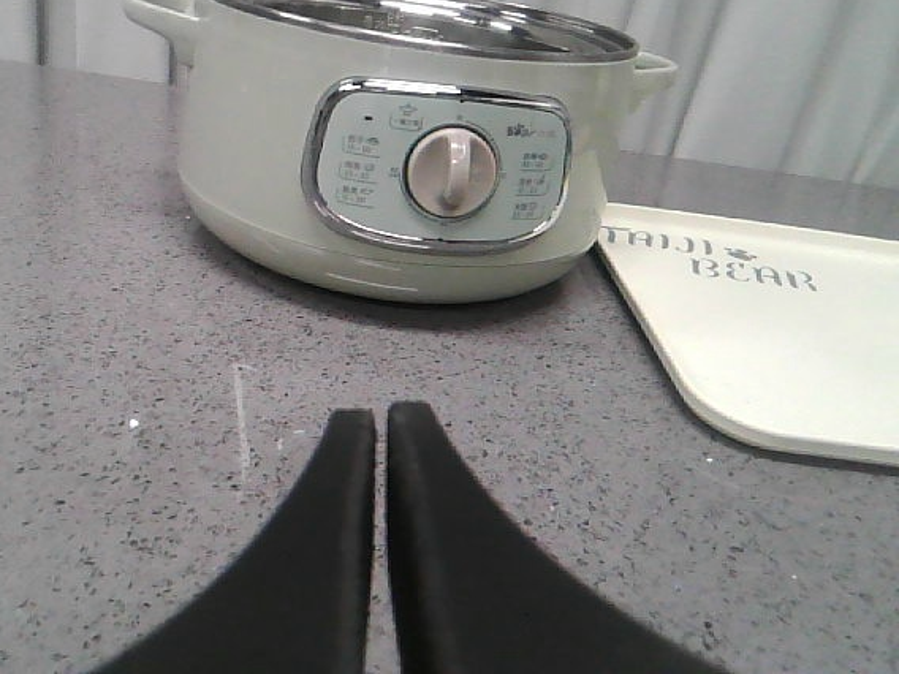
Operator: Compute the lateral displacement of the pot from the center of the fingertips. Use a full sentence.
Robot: I need to move sideways to line up with the pot, and the move is 1.5cm right.
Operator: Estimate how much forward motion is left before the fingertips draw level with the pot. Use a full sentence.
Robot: The gripper's remaining advance to be level with the pot is 22.6cm.
